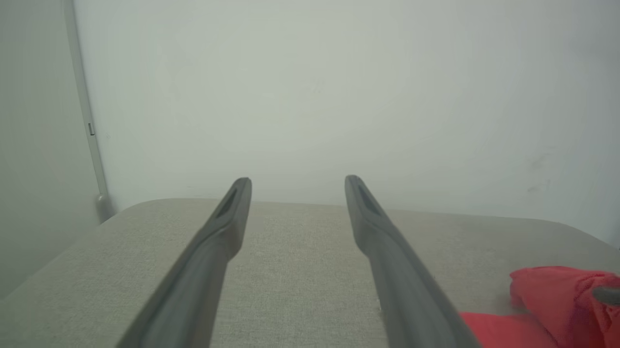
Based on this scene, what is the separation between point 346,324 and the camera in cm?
26.6

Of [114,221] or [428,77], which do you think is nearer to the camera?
[114,221]

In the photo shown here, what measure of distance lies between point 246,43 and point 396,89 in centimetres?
42.6

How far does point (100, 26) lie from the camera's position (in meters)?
0.607

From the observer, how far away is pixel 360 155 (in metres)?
0.721

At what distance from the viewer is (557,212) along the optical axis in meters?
0.802

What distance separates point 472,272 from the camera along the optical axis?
14.17 inches

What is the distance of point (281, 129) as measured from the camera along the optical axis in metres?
0.696

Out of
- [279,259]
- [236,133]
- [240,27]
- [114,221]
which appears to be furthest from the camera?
[236,133]

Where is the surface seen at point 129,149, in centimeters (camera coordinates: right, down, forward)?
(-55.3, -5.0, 71.5)

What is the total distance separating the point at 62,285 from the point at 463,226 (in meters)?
0.685

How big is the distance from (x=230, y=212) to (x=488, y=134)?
854 millimetres

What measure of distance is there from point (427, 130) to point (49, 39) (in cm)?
102.1

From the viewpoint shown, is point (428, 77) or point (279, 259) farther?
point (428, 77)

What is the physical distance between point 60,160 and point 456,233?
0.968 meters

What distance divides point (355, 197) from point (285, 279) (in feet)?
0.902

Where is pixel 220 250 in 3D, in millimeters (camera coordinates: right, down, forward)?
(-28, 26, 73)

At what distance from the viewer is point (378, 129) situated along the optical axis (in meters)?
0.698

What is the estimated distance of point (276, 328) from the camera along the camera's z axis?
256 mm

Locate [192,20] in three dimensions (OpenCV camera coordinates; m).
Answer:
(-0.307, -0.379, 0.608)

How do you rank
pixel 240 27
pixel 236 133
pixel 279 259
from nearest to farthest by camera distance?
pixel 279 259
pixel 240 27
pixel 236 133

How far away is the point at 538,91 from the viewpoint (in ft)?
2.192

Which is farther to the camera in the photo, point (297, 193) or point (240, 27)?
point (297, 193)
